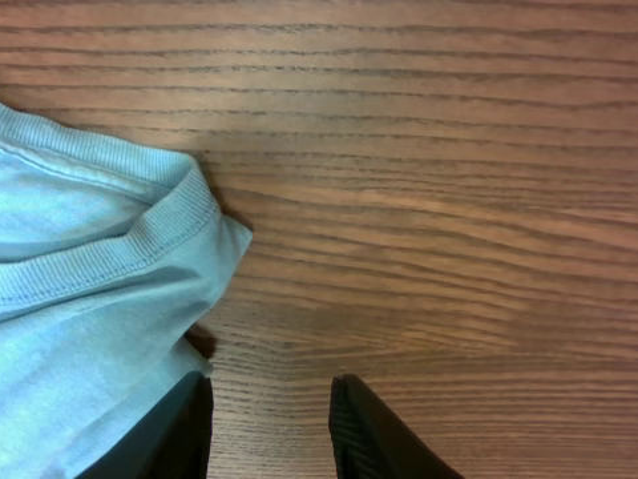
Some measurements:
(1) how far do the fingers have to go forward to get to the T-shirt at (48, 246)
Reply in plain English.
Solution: Moving straight along its axis, the tool tip reaches the level of the T-shirt at (48, 246) after 8.4 centimetres.
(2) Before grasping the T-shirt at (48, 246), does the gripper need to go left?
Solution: yes
